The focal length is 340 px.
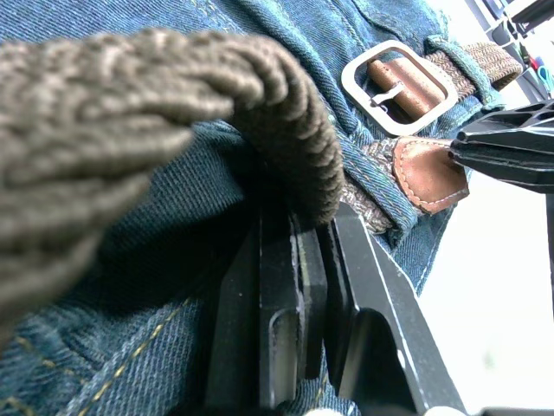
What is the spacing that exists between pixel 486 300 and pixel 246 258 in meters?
0.153

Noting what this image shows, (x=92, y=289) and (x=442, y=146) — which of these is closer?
(x=92, y=289)

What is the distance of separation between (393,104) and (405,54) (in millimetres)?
30

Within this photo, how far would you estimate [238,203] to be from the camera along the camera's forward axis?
0.285 feet

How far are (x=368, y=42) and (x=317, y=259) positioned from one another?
0.454ft

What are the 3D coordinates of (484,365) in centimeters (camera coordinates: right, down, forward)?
(9.3, 7.0, 14.8)

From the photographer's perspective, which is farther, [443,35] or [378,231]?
[443,35]

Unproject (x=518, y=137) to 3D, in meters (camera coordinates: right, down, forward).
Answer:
(0.094, -0.026, 0.128)

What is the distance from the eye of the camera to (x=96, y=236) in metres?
0.053

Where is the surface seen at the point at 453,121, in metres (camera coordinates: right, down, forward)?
(0.090, -0.042, 0.169)

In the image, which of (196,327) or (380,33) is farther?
(380,33)

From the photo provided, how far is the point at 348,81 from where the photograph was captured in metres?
0.140

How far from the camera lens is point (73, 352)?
0.064m

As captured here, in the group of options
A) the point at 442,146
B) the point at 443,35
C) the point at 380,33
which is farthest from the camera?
the point at 443,35

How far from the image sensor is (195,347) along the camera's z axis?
0.238 feet

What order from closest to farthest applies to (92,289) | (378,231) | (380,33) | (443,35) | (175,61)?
(175,61)
(92,289)
(378,231)
(380,33)
(443,35)

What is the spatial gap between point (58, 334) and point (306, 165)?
2.18 inches

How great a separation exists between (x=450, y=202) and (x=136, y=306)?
11.8cm

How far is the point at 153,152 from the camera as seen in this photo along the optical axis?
5.0cm

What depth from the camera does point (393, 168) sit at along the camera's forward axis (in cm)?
12.0

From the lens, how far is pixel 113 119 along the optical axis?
0.149 feet

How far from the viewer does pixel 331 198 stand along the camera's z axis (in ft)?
0.221
